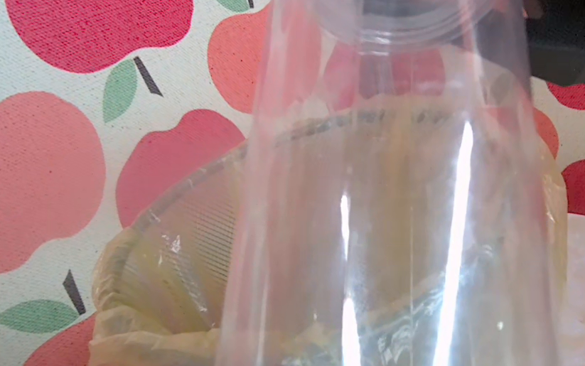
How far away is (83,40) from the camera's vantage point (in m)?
0.527

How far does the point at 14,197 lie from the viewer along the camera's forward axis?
0.492 m

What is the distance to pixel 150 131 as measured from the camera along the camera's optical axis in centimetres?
57.6

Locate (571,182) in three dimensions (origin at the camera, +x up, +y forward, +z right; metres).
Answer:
(0.002, 0.654, 0.418)

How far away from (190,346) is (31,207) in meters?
0.372

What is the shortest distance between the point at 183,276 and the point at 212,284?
0.025 metres

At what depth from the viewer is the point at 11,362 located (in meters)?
0.495

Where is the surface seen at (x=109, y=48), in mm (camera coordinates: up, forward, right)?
(128, 542, -182)

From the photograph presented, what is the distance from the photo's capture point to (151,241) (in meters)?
0.309

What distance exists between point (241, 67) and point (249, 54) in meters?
0.023

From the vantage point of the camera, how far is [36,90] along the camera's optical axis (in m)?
0.501

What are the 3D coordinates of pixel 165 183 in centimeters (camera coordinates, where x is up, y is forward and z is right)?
(-0.2, 59.0, -14.0)

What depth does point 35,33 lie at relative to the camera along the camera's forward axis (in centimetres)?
49.9

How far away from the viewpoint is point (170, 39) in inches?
23.01

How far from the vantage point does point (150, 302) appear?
0.290 metres
